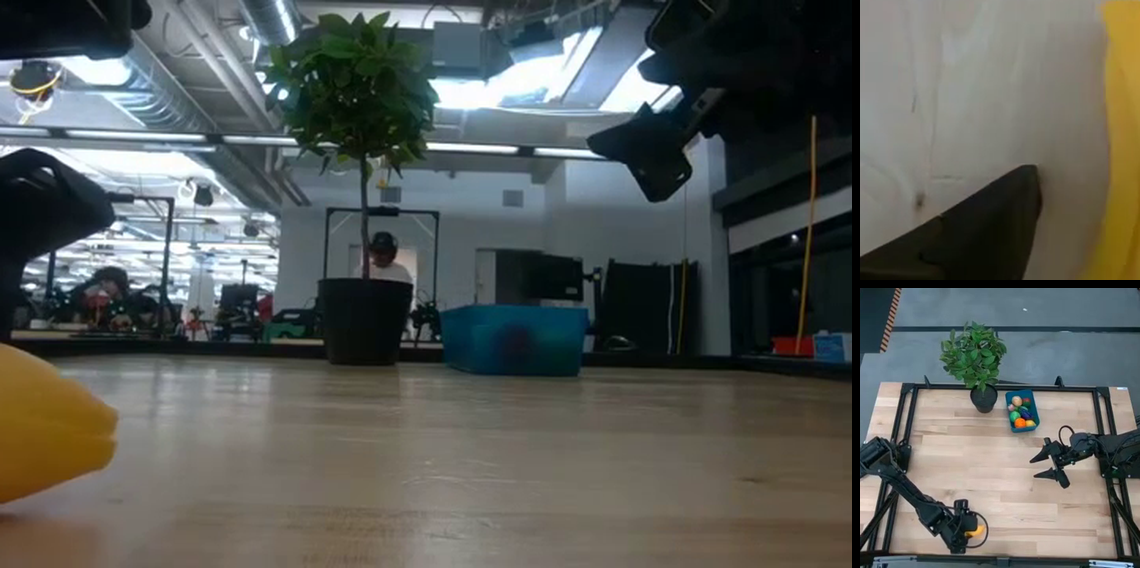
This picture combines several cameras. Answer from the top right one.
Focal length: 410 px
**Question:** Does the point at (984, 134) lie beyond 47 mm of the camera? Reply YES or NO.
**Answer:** YES.

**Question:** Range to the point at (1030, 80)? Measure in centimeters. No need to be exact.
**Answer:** Around 10 cm.

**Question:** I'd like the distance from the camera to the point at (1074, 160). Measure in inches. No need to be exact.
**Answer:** 4 in, roughly.

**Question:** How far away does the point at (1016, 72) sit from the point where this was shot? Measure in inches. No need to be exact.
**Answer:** Depth: 4 in.

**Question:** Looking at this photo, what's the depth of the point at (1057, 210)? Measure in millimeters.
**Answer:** The depth is 101 mm.

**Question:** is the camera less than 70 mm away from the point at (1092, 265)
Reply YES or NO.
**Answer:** NO.

